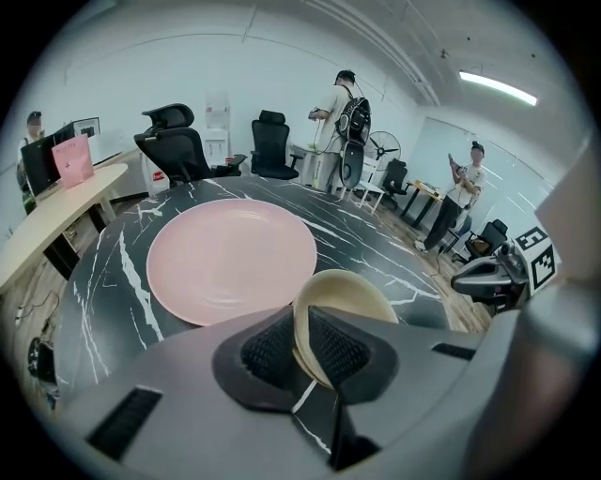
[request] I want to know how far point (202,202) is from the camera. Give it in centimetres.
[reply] about 31.2 cm
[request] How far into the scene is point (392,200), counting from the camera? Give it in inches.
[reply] about 118.3 in
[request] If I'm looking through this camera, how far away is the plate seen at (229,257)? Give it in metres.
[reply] about 0.204 m
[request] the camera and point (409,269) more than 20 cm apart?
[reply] yes
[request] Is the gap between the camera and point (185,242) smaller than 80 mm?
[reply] no
